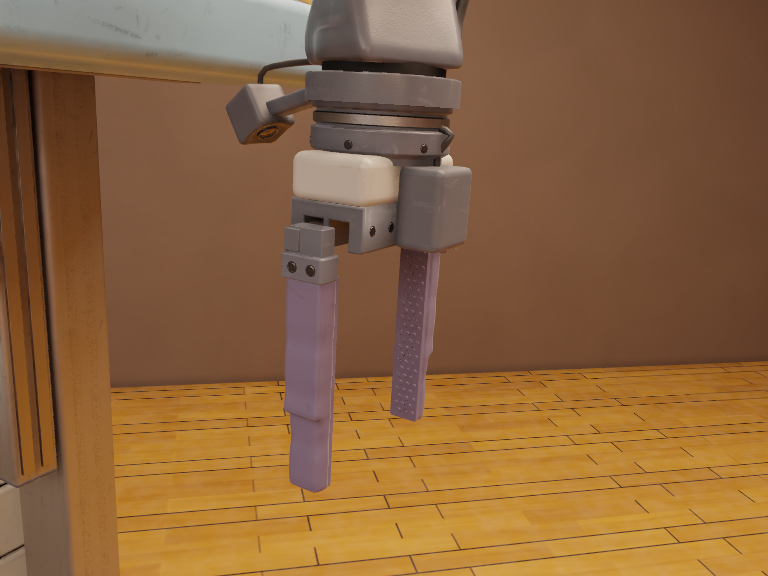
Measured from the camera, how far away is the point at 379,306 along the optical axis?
7.753 ft

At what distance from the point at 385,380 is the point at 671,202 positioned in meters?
1.280

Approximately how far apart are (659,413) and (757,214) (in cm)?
97.9

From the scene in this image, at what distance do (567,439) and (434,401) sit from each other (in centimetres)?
45.3

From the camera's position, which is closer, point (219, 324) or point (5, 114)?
point (5, 114)

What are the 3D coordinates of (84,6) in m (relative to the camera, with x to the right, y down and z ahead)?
(-0.134, -0.126, 0.298)

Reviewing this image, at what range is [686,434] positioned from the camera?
2.116m

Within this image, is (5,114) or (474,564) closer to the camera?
(5,114)

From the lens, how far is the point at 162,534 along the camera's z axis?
4.851ft

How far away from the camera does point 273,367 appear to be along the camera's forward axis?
7.638ft

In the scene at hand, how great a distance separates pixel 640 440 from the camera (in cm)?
205.7

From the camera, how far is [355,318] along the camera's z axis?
2.353 m

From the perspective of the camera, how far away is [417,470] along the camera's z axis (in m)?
1.808

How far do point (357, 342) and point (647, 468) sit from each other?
1.025 m

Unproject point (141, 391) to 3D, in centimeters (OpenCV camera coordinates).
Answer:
(-80.0, 34.2, 219.8)

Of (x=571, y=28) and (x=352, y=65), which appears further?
(x=571, y=28)

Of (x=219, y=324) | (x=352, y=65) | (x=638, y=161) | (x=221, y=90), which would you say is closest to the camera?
(x=352, y=65)

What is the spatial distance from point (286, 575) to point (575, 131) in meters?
1.757

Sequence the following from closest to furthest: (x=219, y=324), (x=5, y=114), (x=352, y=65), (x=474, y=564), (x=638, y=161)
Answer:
1. (x=352, y=65)
2. (x=5, y=114)
3. (x=474, y=564)
4. (x=219, y=324)
5. (x=638, y=161)

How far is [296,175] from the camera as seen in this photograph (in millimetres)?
283

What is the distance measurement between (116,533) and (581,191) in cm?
210.8

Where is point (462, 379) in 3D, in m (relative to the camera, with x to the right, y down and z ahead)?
(0.290, 0.338, 2.457)

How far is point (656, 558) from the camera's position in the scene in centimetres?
149.5
